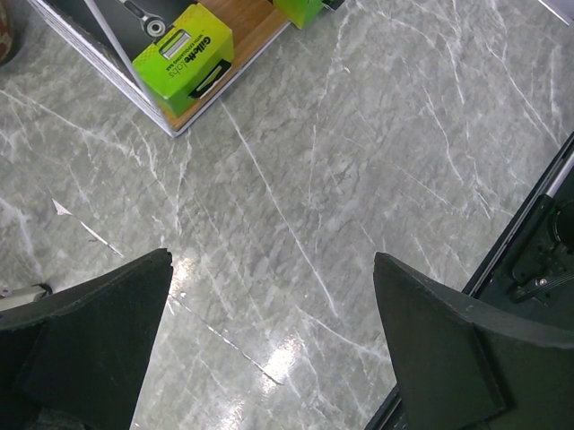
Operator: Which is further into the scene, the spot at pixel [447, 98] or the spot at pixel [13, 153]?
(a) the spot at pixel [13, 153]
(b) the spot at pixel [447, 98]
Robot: (b) the spot at pixel [447, 98]
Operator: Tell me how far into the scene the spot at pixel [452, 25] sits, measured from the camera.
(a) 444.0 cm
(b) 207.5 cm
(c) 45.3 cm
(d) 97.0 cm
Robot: (c) 45.3 cm
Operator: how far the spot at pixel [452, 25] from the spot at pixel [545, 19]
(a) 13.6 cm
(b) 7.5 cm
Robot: (a) 13.6 cm
